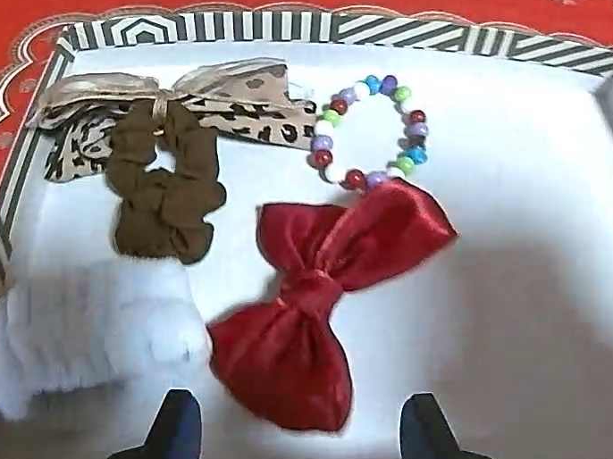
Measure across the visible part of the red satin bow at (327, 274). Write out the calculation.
Real size ≈ 10.5 cm
Edge pixels: (248, 410), (384, 179)
Apparent size = √((384 − 248)² + (410 − 179)²) = 268 px
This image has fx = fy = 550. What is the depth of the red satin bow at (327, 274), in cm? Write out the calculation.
Depth = focal length × real size / apparent size = 550 × 10.5 / 268 = 21.5 cm
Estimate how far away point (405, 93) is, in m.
0.27
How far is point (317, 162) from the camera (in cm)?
25.2
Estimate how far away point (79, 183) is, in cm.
24.8
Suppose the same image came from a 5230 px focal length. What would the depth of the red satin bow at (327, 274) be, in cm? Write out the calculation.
Depth = focal length × real size / apparent size = 5230 × 10.5 / 268 = 204.9 cm
